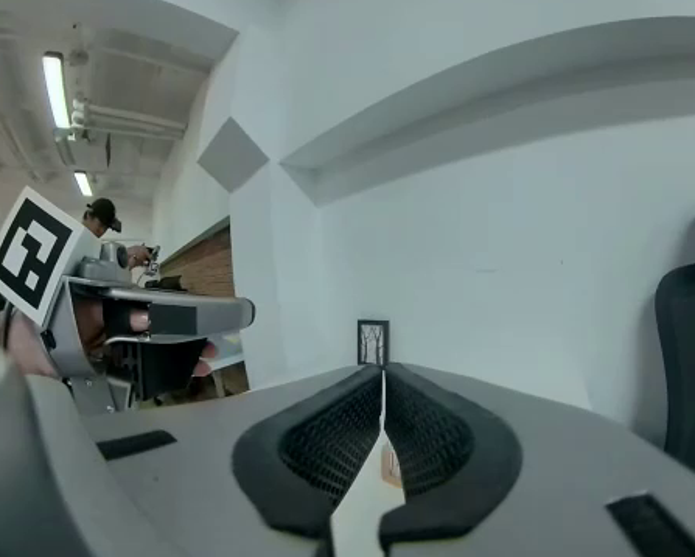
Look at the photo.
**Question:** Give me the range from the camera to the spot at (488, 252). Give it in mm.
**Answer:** 483 millimeters

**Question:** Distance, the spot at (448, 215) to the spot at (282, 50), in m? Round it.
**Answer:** 0.97 meters

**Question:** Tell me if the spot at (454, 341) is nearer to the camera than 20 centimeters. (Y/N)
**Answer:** N

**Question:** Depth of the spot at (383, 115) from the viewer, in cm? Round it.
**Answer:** 52 centimeters

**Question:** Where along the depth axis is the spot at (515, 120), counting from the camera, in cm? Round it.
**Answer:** 38 centimeters

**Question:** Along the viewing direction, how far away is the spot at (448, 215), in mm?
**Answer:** 539 millimeters

